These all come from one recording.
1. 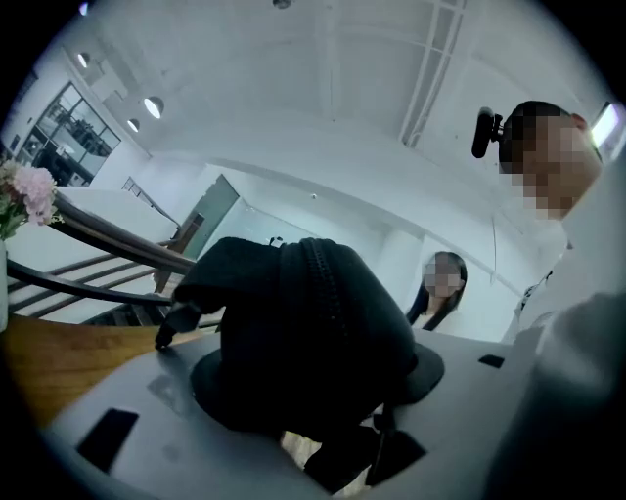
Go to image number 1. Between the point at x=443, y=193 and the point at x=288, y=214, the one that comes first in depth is the point at x=443, y=193.
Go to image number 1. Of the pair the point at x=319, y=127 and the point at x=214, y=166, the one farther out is the point at x=214, y=166.
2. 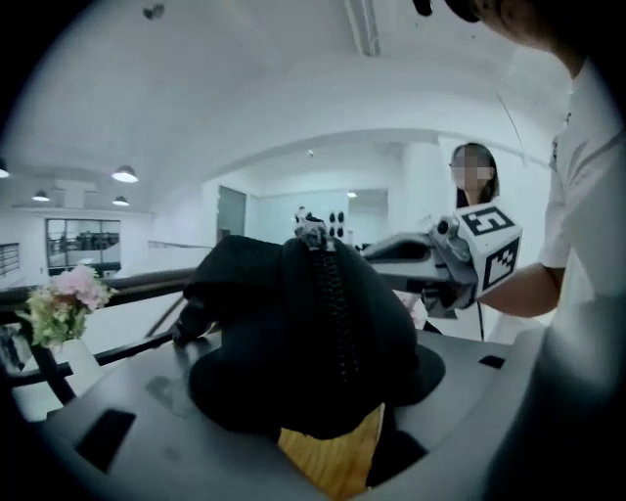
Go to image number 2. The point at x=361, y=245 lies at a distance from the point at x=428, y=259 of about 6.23 m.
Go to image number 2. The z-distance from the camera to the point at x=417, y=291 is 0.14 m.
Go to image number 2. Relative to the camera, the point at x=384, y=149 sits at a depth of 2.49 m.
